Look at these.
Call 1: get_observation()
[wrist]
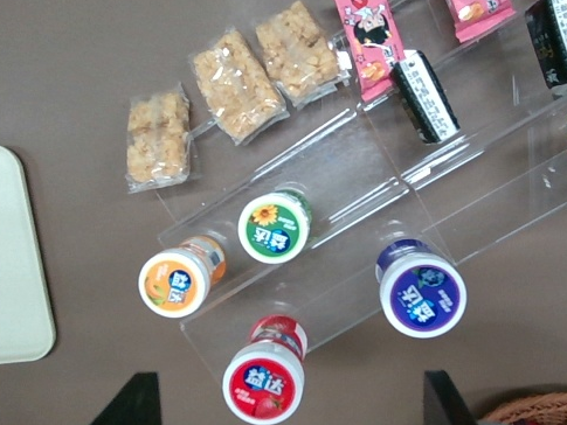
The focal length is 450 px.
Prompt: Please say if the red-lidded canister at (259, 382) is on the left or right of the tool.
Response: Left.

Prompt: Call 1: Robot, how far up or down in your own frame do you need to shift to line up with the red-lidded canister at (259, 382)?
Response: Moving 74 mm down aligns it.

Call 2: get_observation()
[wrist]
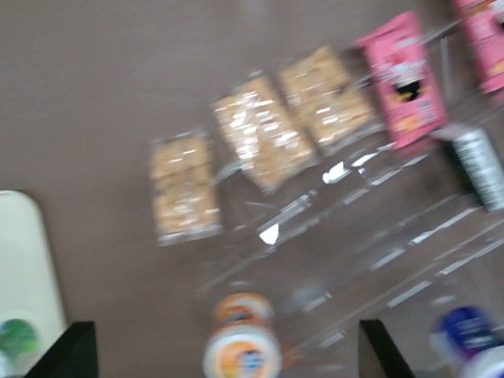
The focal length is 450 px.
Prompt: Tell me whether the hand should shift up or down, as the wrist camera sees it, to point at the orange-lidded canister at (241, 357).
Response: Move down in the image.

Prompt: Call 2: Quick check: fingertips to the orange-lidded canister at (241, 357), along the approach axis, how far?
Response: Approx. 194 mm.

